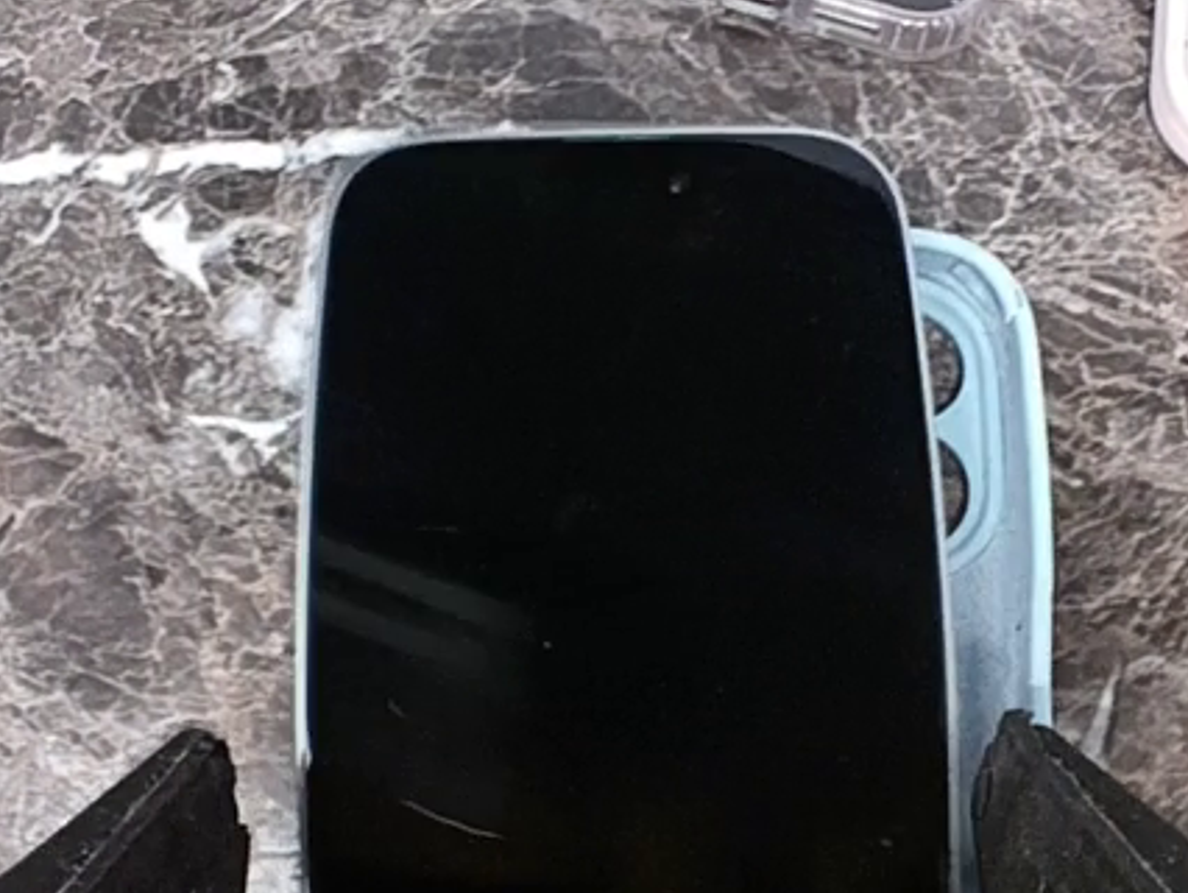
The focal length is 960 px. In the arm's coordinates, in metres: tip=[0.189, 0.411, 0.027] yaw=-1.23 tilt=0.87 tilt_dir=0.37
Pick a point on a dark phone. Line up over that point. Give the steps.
Dark phone: at (626, 620)
Spot straight below the gripper: (614, 794)
Error right in the picture ≈ 0.002 m
Error up in the picture ≈ 0.020 m
Picture right, in the arm's axes = (cos(yaw), sin(yaw)) = (cos(-1.23), sin(-1.23)) = (0.334, -0.942)
Picture up, in the arm's axes = (-sin(yaw), cos(yaw)) = (0.942, 0.334)
Move = error right * picture right + error up * picture up = 0.002 * (0.334, -0.942) + 0.020 * (0.942, 0.334) = (0.020, 0.005) m
Goal = tip + move = (0.189, 0.411) + (0.020, 0.005) = (0.209, 0.416) m
Distance to move = sqrt(0.020^2 + 0.005^2) = 0.021 m
Lined up to begin with (within 0.02 m)? 0.021 >= 0.02, so no
